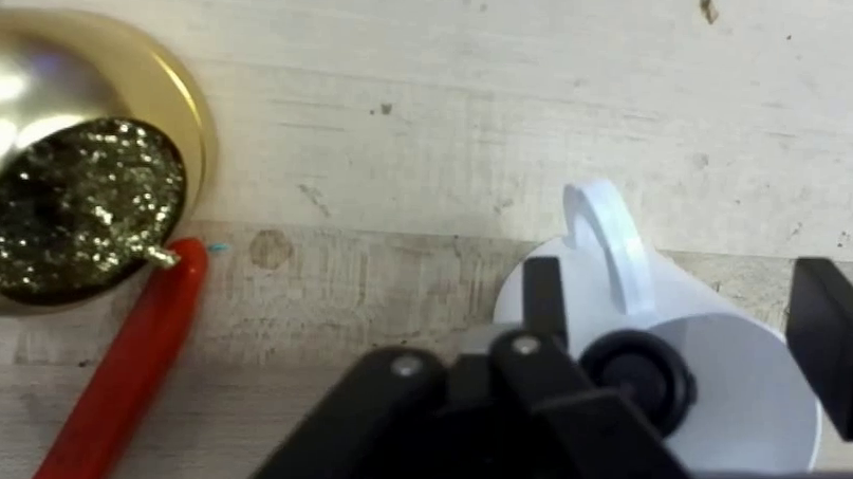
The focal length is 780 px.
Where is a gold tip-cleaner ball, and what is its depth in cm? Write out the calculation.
Pixel: (29, 160)
Edge pixels: (37, 10), (37, 311)
Apparent size = 311 - 10 = 301 px
Actual size: about 6.5 cm
Distance from the camera = focal length * actual size / apparent size = 780 * 6.5 / 301 = 16.8 cm
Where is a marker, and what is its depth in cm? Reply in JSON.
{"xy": [634, 374], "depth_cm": 15.8}
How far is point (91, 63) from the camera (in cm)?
16.4
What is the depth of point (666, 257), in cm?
26.0
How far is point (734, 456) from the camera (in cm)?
21.8
